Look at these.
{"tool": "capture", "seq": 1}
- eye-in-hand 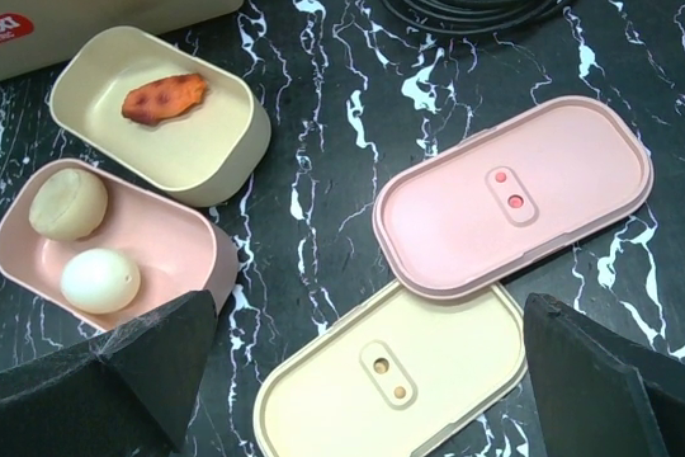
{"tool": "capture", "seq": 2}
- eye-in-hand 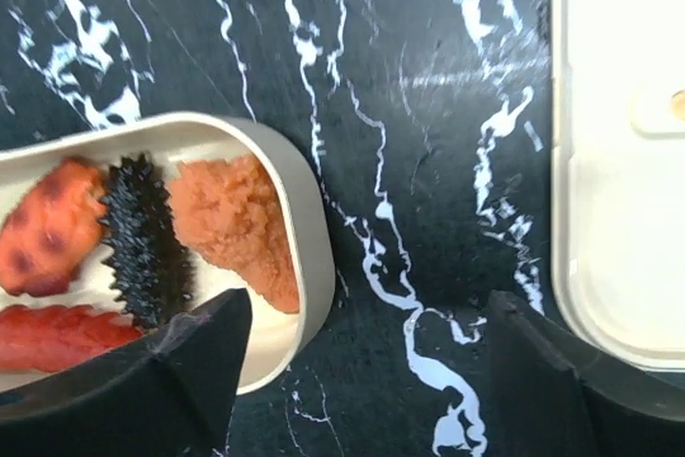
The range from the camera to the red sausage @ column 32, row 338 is 0.232 m.
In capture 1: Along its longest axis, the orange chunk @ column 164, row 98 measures 0.076 m.
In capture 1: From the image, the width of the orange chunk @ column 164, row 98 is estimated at 0.035 m.
